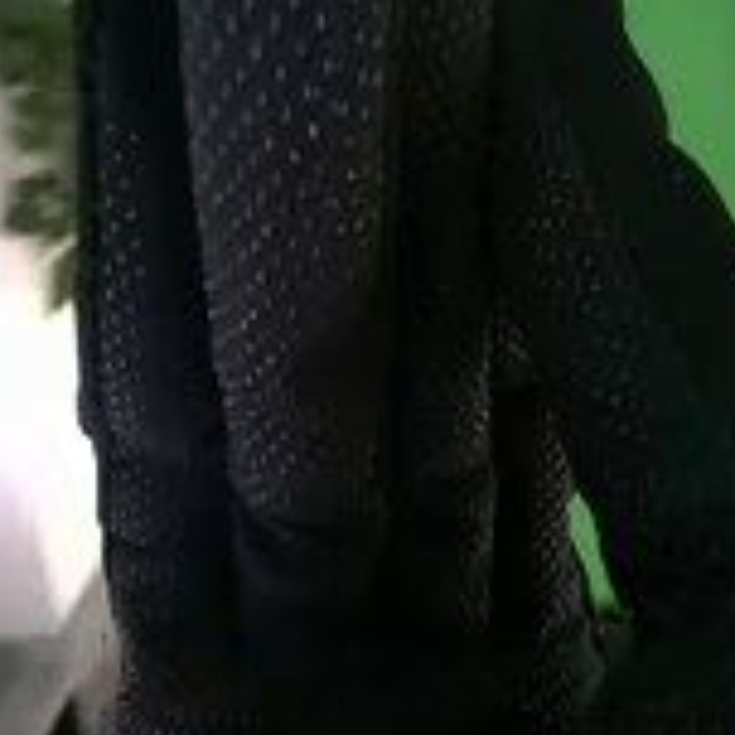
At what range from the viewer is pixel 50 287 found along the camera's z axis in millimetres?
2846

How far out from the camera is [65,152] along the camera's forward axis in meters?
2.645

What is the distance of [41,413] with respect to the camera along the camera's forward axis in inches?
113.53

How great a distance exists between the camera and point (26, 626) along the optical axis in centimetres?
304.2

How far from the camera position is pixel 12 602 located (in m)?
3.011

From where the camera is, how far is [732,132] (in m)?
1.040

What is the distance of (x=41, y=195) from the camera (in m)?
2.669

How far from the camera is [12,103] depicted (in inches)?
99.91
